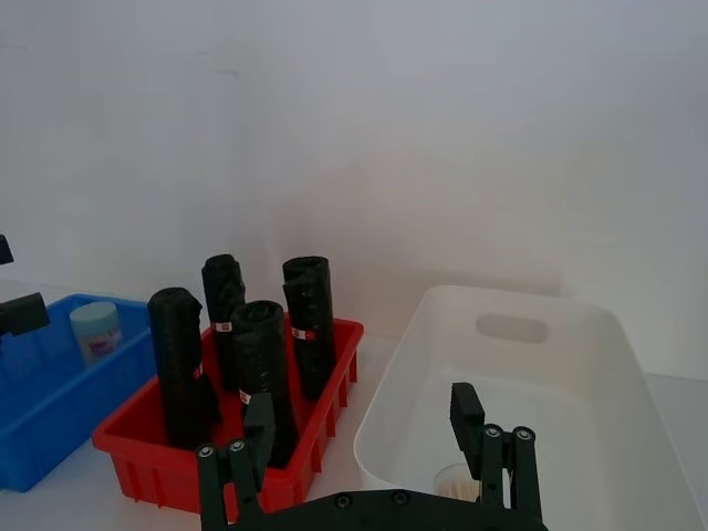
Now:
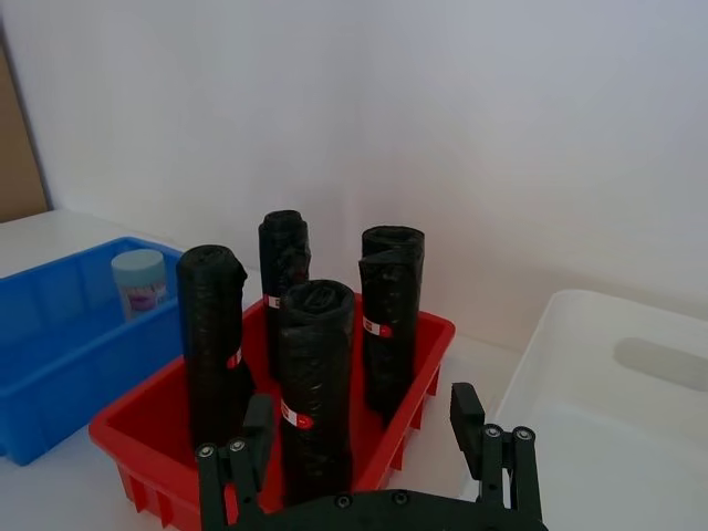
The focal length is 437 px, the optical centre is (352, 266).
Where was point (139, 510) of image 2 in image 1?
[135, 501]
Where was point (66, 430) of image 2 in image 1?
[56, 458]
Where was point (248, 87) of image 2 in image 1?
[172, 156]
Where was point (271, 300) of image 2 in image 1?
[218, 326]
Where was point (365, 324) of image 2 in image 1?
[294, 333]
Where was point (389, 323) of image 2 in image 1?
[312, 328]
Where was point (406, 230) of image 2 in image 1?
[315, 259]
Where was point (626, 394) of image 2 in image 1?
[489, 355]
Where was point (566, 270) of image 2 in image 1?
[440, 273]
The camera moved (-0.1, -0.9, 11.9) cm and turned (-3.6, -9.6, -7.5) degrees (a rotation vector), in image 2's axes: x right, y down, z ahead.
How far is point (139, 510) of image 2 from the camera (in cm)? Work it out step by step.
In image 1: (135, 501)
Lens distortion: small
With the camera's turn undone = (135, 501) rotated by (3.6, 9.6, 7.5) degrees = (201, 430)
Disparity in y = 430 - 510 = -80 px
Pixels from centre = 430 - 266 = 164 px
Depth = (focal length * move down - pixels from centre * move ahead) / disparity = (437 * (-0.9) - 164 * 11.9) / (-80) = (-393.3 - 1951.6) / (-80) = -2344.9 / (-80) = 29.3 cm
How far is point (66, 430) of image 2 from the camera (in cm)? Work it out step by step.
In image 1: (56, 458)
Lens distortion: small
With the camera's turn undone = (56, 458) rotated by (3.6, 9.6, 7.5) degrees = (140, 379)
Disparity in x = 140 - 66 = 74 px
Pixels from centre = 140 - 352 = -212 px
Depth = (focal length * move right - pixels from centre * move ahead) / disparity = (437 * (-0.1) - (-212) * 11.9) / 74 = (-43.7 - (-2522.8)) / 74 = 2479.1 / 74 = 33.5 cm
